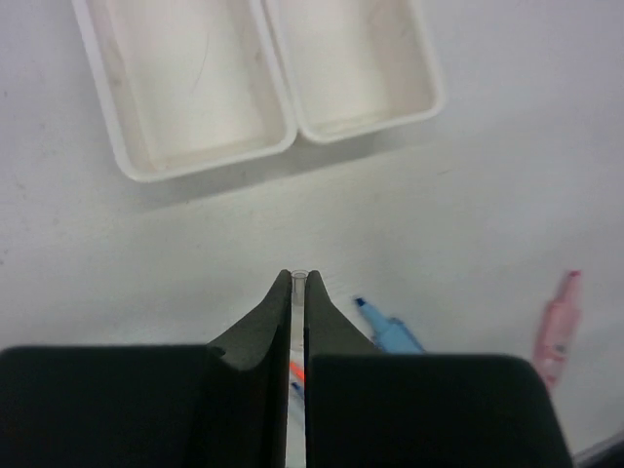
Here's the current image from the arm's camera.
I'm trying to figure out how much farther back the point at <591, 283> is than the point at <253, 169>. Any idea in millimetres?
76
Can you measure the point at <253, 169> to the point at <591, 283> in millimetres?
330
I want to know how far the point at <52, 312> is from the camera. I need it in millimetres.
246
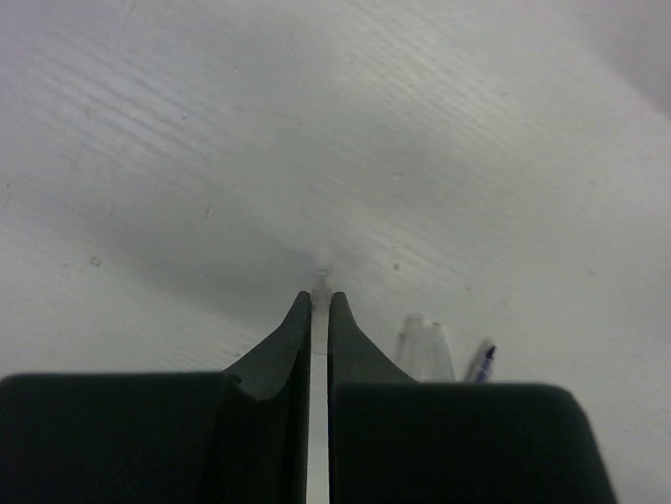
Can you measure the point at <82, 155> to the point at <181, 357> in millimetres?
84
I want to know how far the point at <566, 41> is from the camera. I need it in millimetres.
130
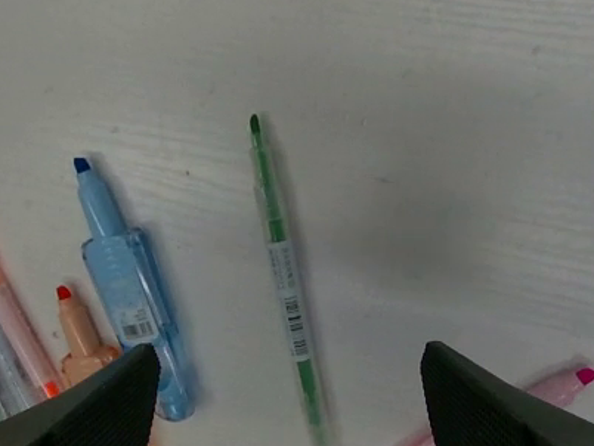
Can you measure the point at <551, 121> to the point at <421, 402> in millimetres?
113
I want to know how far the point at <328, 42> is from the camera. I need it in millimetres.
197
